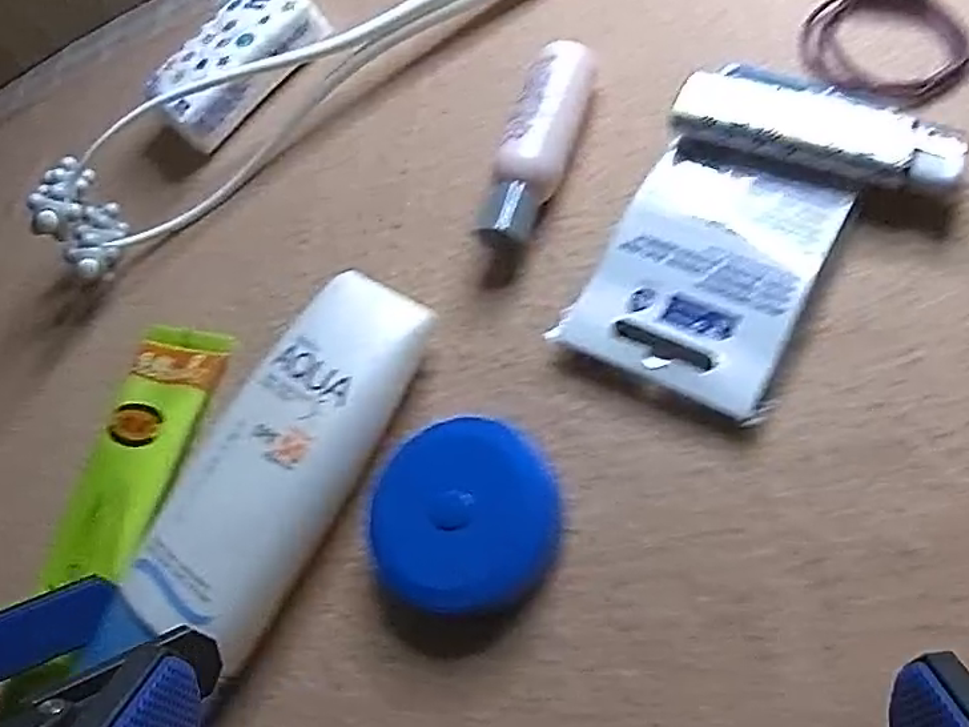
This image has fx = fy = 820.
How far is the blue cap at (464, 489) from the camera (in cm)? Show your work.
True size ≈ 4.9 cm
Endpoints: (464, 417), (464, 614)
Size in pixels = 614 - 417 = 197 px
Distance = focal length · true size / size in pixels = 820 · 4.9 / 197 = 20.4 cm
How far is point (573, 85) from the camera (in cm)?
23.9
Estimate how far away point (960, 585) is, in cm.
16.3
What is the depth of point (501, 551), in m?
0.190
